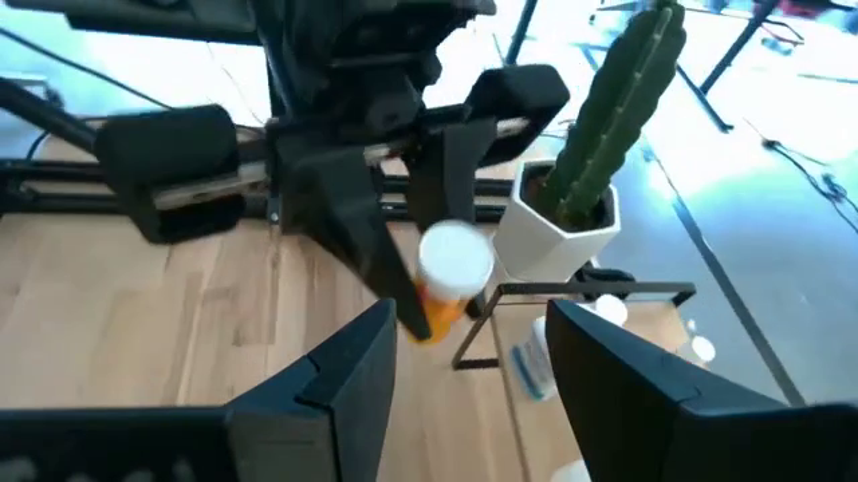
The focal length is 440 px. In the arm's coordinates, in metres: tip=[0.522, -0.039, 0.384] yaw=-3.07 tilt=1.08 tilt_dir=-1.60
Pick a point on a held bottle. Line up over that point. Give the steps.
Held bottle: pixel (445, 273)
Going straight down, the gripper lands: below the picture
Error right in the picture ≈ -0.004 m
Error up in the picture ≈ 0.025 m
Picture right, in the arm's axes = (cos(yaw), sin(yaw)) = (cos(-3.07), sin(-3.07)) = (-0.997, -0.072)
Picture up, in the arm's axes = (-sin(yaw), cos(yaw)) = (0.072, -0.997)
Move = error right * picture right + error up * picture up = -0.004 * (-0.997, -0.072) + 0.025 * (0.072, -0.997) = (0.006, -0.025) m
Goal = tip + move = (0.522, -0.039) + (0.006, -0.025) = (0.528, -0.064) m
Length of the move = sqrt(0.006^2 + (-0.025)^2) = 0.026 m
Lined up to begin with (within 0.02 m)? 0.026 >= 0.02, so no
